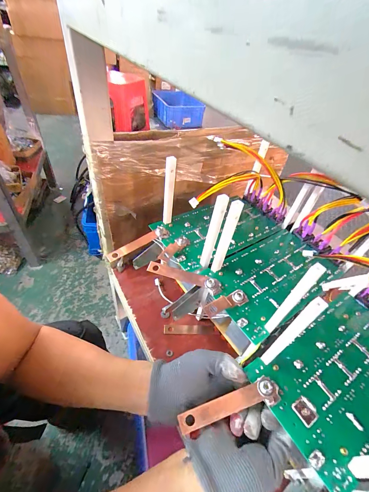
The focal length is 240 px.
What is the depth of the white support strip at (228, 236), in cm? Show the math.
Edge pixels: (239, 199), (214, 272)
True size: about 10.9 cm
Size in the image = sqrt((239 - 214)^2 + (272 - 199)^2) = 77 px
Depth = focal length * true size / size in the image = 240 * 10.9 / 77 = 34.0 cm
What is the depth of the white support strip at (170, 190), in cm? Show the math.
Edge pixels: (171, 156), (166, 224)
True size: about 11.8 cm
Size in the image = sqrt((171 - 166)^2 + (224 - 156)^2) = 68 px
Depth = focal length * true size / size in the image = 240 * 11.8 / 68 = 41.6 cm
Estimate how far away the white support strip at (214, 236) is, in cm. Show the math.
Edge pixels: (224, 194), (203, 268)
True size: about 11.2 cm
Size in the image = sqrt((224 - 203)^2 + (268 - 194)^2) = 77 px
Depth = focal length * true size / size in the image = 240 * 11.2 / 77 = 34.9 cm
